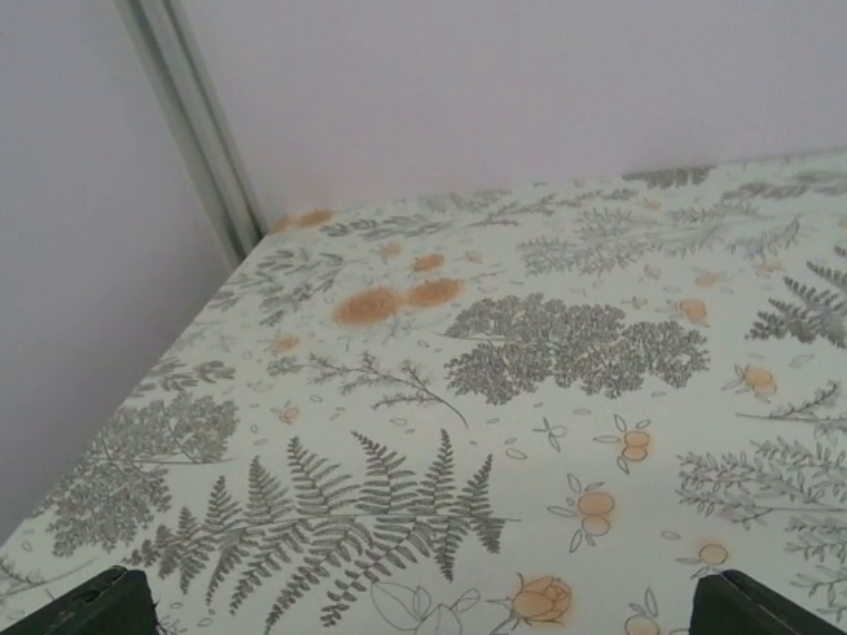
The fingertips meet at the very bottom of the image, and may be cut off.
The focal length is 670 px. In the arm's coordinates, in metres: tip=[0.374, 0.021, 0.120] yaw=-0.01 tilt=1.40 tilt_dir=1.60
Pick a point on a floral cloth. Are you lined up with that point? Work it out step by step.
Floral cloth: at (529, 402)
Spot straight below the gripper: below the image
Gap right in the image ≈ 0.024 m
Gap up in the image ≈ 0.178 m
Image right, in the arm's axes = (cos(yaw), sin(yaw)) = (cos(-0.01), sin(-0.01)) = (1.000, -0.010)
Image up, in the arm's axes = (-sin(yaw), cos(yaw)) = (0.010, 1.000)
Move = gap right * image right + gap up * image up = 0.024 * (1.000, -0.010) + 0.178 * (0.010, 1.000) = (0.026, 0.178) m
New position = tip + move = (0.374, 0.021) + (0.026, 0.178) = (0.400, 0.199) m
Length of the move = sqrt(0.026^2 + 0.178^2) = 0.180 m
Lined up (within 0.02 m)? 0.180 >= 0.02, so no
